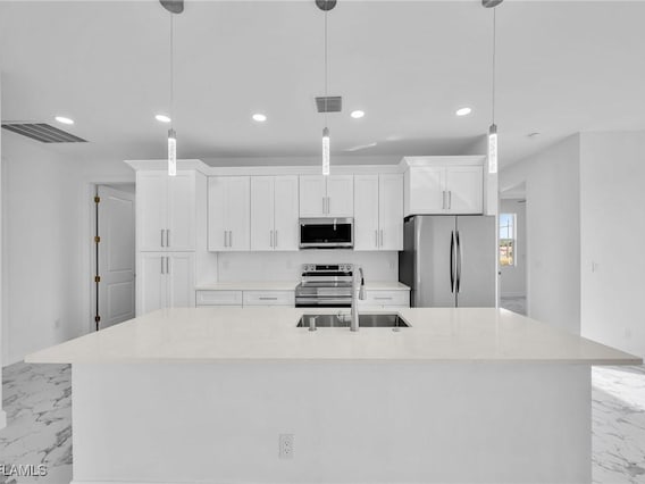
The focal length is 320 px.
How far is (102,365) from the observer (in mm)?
1696

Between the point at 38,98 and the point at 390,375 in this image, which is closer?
the point at 390,375

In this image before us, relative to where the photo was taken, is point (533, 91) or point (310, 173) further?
point (310, 173)

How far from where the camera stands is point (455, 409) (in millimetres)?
1589

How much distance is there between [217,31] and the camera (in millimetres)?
1933

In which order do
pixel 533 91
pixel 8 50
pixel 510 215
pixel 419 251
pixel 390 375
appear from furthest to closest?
pixel 510 215, pixel 419 251, pixel 533 91, pixel 8 50, pixel 390 375

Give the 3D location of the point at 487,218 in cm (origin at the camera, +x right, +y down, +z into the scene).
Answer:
(185, -26, 355)

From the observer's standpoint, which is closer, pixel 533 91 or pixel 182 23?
pixel 182 23

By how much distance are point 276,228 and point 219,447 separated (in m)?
2.75

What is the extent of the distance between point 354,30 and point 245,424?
7.43 feet

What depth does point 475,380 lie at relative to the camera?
5.20ft

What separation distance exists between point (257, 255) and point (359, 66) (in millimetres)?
2890

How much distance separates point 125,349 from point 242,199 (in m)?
2.84

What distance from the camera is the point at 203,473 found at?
1.67 meters

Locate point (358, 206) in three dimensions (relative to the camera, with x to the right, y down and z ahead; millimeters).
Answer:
(459, -453, 4074)

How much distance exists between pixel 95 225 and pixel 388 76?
4.60 m

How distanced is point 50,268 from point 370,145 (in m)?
4.42

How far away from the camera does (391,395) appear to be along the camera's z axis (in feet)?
5.30

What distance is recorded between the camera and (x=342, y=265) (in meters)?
4.39

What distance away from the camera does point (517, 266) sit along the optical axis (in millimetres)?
8397

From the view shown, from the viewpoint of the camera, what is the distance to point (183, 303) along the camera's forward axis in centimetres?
387

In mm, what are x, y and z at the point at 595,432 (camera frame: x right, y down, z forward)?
(1973, 1371, 2272)

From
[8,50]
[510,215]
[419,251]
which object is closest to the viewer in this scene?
[8,50]
